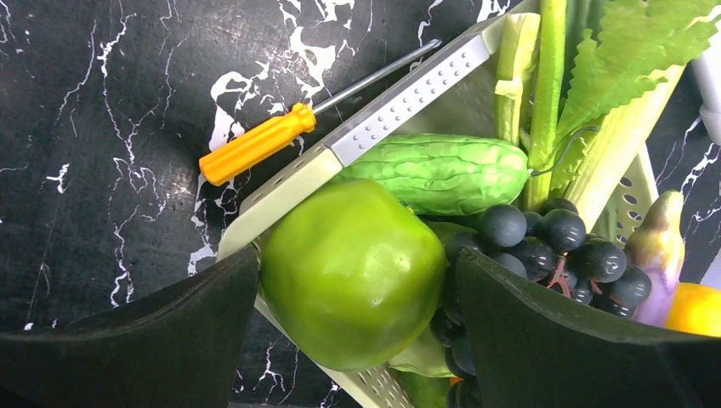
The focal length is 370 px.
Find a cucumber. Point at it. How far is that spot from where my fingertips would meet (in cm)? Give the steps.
Where the fingertips would meet: pixel (356, 255), depth ≈ 14.9 cm
Cucumber: pixel (451, 174), depth ≈ 16.7 cm
Forward = object depth − fingertip depth = 16.7 − 14.9 = 1.8 cm
Right of the fingertips ≈ 4.3 cm
Down from the fingertips ≈ -3.4 cm
Total distance = √(forward² + right² + down²) = √(1.8² + 4.3² + (-3.4)²) = 5.8 cm
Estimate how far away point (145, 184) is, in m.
0.20
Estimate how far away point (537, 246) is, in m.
0.15
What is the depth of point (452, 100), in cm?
19.0
